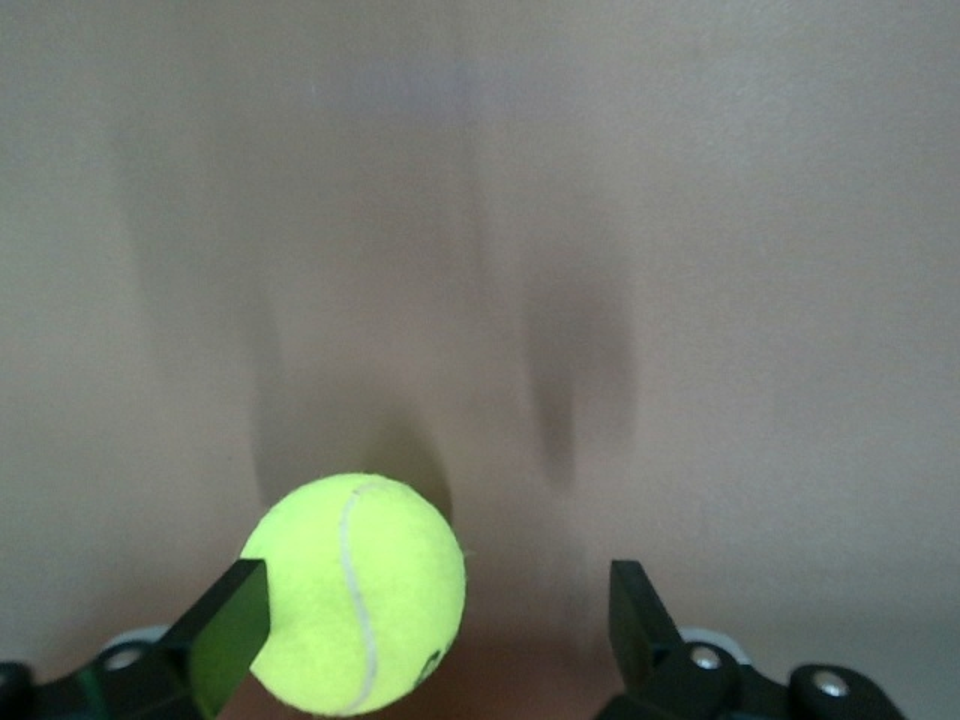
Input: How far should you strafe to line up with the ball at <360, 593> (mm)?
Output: Maybe 20mm left.
